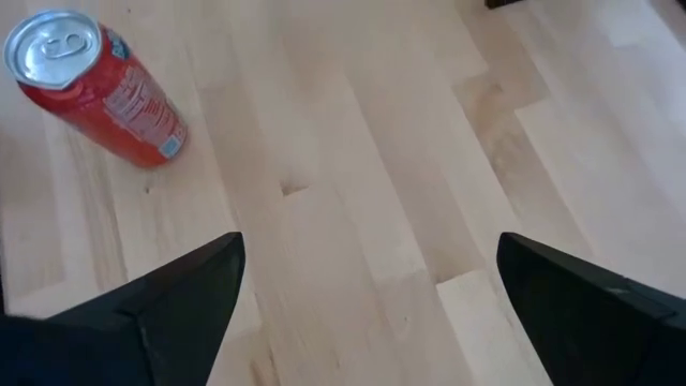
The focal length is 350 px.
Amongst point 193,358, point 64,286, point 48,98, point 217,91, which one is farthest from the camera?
point 217,91

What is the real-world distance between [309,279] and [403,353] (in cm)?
9.4

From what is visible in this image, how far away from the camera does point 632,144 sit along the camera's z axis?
0.332m

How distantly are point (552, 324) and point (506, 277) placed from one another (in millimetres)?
21

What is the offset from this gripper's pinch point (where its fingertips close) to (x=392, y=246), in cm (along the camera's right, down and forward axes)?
(3.1, 2.6, 18.8)

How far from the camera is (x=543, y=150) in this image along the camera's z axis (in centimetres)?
32.7

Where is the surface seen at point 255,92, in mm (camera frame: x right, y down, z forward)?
(-85, -98, 337)

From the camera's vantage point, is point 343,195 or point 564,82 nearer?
point 343,195

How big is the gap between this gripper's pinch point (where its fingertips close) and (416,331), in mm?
198

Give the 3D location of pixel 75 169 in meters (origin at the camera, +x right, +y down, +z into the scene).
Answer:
(-0.241, -0.022, 0.311)

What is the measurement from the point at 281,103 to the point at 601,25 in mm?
352

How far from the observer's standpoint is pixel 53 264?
28.7 cm

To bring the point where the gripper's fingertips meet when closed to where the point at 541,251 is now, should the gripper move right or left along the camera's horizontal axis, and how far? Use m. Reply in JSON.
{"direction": "right", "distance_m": 0.042}

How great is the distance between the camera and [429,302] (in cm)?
28.5

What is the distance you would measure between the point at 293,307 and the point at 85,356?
24.4cm

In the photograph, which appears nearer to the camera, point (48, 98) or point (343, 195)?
point (48, 98)

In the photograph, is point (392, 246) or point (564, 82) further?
point (564, 82)

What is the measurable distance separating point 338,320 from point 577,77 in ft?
1.095

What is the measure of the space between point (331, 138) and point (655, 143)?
310mm

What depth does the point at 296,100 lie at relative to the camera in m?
0.335

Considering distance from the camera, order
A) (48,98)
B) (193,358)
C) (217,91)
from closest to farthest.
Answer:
(193,358), (48,98), (217,91)

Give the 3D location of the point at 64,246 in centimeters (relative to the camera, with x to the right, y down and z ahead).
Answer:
(-23.5, 4.4, 29.1)

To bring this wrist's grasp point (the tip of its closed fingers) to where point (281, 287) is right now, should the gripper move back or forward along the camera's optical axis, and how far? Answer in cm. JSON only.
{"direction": "forward", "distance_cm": 17.6}

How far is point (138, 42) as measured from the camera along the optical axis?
0.351 m

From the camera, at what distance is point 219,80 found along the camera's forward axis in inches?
13.37

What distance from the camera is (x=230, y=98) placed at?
1.097 feet

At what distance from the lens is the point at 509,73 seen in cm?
35.1
